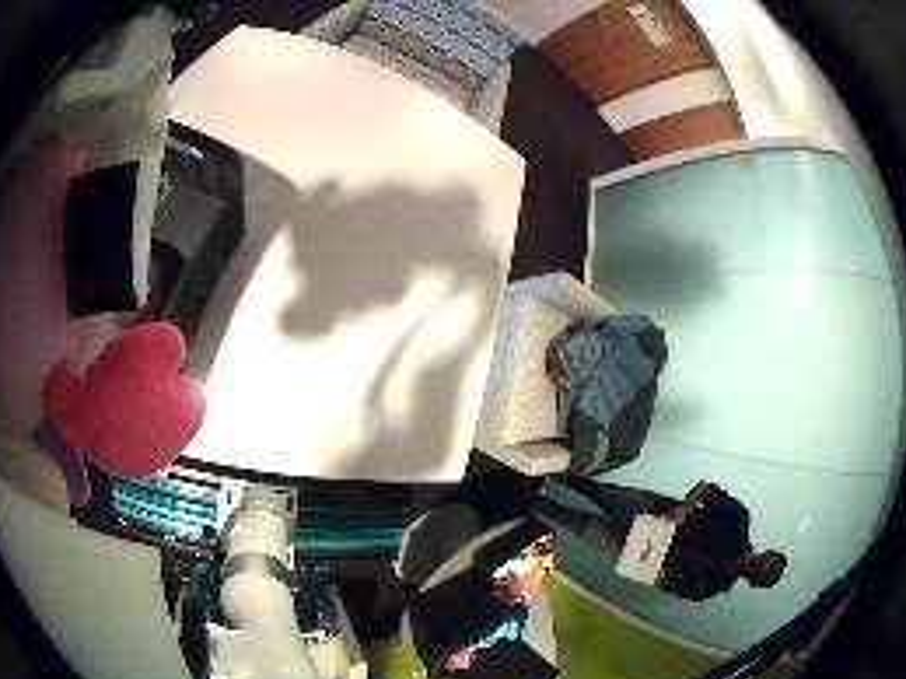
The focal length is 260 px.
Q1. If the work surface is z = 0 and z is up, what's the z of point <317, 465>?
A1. Around 0.00 m

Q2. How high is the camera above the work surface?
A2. Around 0.41 m

